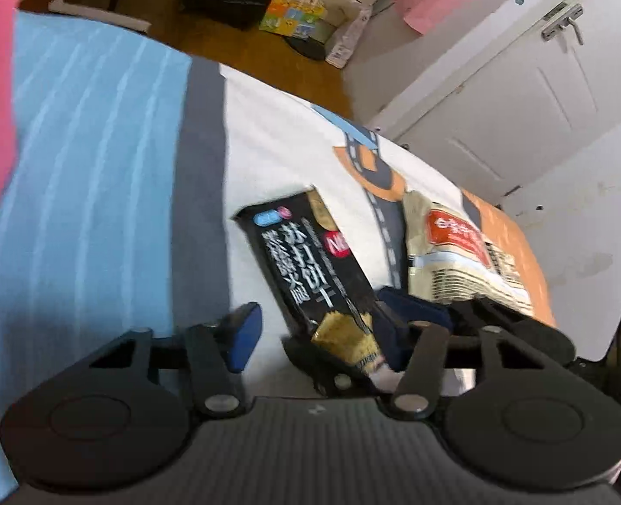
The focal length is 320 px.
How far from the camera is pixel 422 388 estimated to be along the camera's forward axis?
0.07 m

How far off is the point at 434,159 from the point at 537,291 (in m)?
1.06

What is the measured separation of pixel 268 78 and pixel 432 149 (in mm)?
739

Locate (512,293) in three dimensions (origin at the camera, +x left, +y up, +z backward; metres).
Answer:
(-0.184, -0.040, -0.254)

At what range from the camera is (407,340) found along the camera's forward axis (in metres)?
0.11

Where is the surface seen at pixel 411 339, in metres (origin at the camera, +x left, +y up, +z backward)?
(-0.035, -0.031, -0.108)

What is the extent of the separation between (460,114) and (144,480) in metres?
1.36

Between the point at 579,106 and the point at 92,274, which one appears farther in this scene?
the point at 579,106

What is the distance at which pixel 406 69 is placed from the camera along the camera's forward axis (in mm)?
1044

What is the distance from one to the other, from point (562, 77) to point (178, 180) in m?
1.44

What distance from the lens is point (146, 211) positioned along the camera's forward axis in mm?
150

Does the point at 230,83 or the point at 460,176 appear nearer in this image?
the point at 230,83

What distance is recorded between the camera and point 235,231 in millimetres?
177

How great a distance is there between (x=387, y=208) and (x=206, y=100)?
17.3 centimetres

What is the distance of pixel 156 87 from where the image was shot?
0.610ft

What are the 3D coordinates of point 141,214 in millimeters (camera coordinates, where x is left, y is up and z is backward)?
(86, 18, -148)

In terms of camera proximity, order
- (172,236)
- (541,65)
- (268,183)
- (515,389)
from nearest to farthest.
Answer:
(515,389) < (172,236) < (268,183) < (541,65)

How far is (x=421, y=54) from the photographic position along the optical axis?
3.210ft

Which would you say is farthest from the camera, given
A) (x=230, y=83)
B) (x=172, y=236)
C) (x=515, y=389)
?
(x=230, y=83)

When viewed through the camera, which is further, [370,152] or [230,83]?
[370,152]

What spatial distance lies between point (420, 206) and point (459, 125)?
112.7cm

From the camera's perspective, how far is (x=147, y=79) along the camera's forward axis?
18.3 cm

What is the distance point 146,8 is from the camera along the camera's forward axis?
32.78 inches
